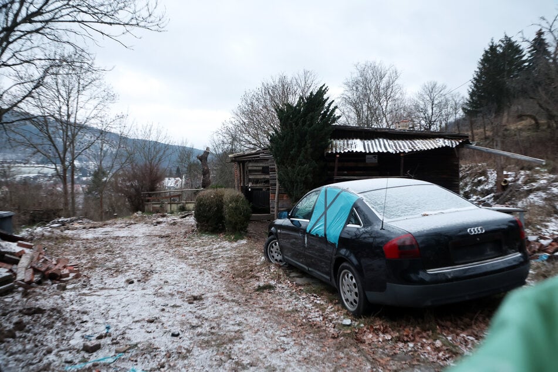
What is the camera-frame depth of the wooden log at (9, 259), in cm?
631.6
